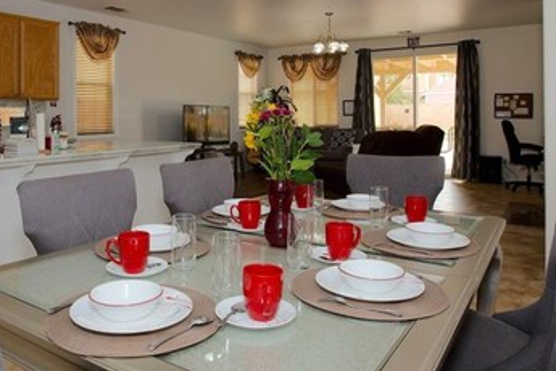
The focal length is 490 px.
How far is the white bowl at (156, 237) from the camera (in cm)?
151.8
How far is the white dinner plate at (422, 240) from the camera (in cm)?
149.6
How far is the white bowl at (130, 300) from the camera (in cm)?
95.0
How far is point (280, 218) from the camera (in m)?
1.472
